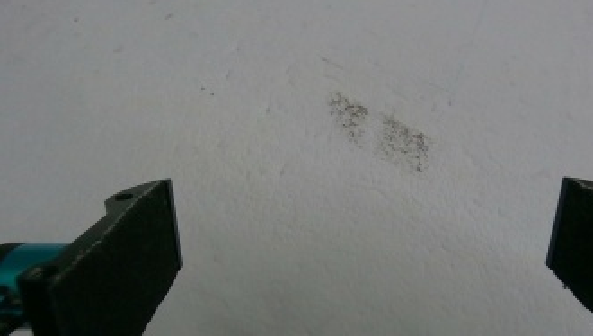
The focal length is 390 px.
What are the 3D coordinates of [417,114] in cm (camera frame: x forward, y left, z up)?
(18.3, -5.8, 2.6)

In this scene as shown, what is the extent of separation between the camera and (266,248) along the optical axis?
14.5 centimetres

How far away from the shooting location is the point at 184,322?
0.131 meters

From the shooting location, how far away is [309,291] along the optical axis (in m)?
0.138

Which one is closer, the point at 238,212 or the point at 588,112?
the point at 238,212

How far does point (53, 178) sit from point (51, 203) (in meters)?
0.011

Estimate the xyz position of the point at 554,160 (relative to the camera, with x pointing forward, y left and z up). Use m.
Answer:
(0.173, -0.120, 0.003)

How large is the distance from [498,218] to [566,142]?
0.061 metres

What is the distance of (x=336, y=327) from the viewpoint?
131 mm

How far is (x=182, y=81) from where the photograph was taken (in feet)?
0.611

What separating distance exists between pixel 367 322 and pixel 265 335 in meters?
0.035

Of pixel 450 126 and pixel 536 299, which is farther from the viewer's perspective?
pixel 450 126

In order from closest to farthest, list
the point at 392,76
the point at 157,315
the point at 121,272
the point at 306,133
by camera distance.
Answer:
1. the point at 121,272
2. the point at 157,315
3. the point at 306,133
4. the point at 392,76

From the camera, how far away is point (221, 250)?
0.144m

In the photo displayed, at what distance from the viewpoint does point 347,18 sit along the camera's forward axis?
217 millimetres

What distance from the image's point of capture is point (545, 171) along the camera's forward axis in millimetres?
170

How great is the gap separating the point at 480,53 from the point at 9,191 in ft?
0.746

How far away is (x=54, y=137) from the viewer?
6.55 inches

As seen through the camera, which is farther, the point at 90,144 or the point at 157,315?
the point at 90,144

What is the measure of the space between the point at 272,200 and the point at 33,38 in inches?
5.65

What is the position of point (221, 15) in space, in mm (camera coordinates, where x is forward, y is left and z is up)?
(212, 39, 81)

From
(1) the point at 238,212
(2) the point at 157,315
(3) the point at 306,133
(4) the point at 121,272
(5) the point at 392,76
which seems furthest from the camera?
(5) the point at 392,76

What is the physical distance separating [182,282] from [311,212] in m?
0.053
